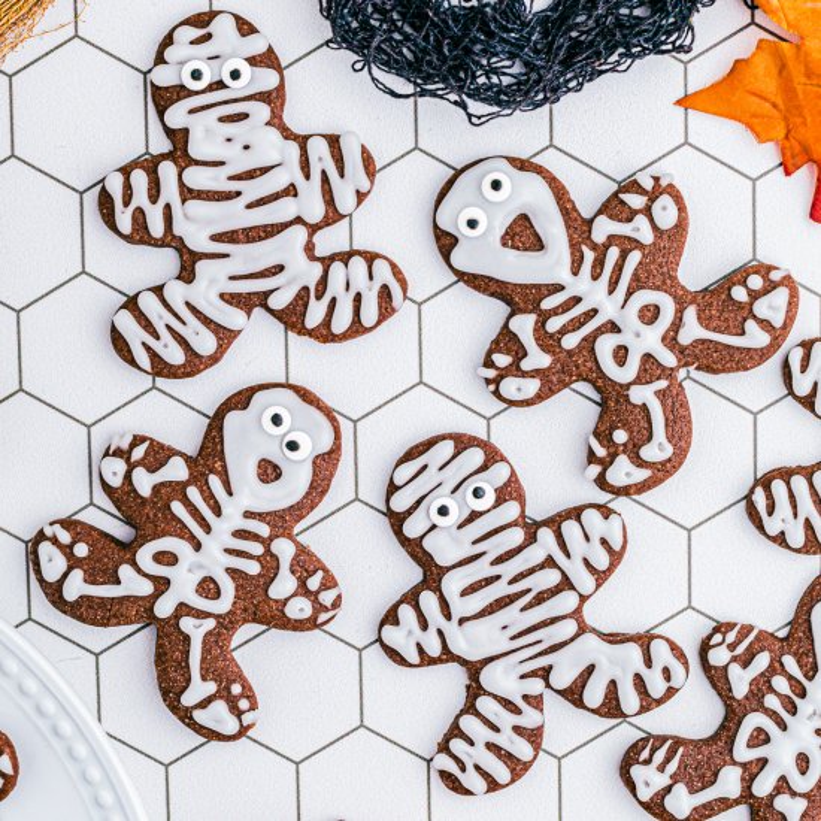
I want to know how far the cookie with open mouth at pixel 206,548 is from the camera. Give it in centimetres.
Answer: 47 cm
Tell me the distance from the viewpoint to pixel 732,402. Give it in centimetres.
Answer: 49 cm
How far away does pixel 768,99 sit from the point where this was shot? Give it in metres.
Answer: 0.48 m
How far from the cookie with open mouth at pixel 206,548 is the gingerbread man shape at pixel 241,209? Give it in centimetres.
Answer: 9 cm
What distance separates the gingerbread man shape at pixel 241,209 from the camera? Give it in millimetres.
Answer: 471 mm
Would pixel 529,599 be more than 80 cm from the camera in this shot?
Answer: No
